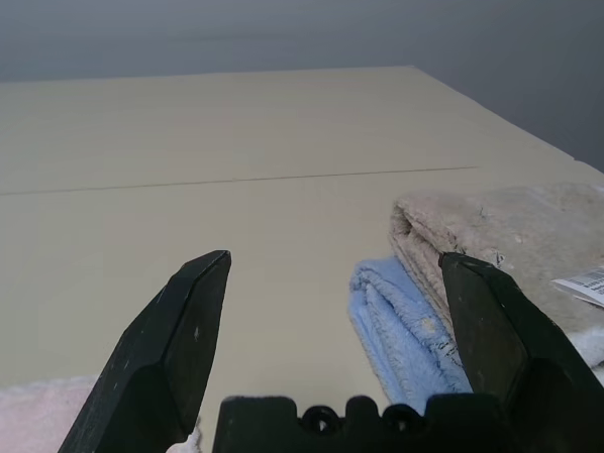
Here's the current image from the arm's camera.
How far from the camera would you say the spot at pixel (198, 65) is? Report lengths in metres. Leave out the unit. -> 0.800
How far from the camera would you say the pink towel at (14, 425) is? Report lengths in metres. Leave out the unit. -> 0.179
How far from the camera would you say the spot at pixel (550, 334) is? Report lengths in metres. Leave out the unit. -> 0.081
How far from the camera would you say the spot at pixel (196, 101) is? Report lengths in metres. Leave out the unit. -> 0.549
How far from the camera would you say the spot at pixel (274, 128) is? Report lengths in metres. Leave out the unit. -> 0.463
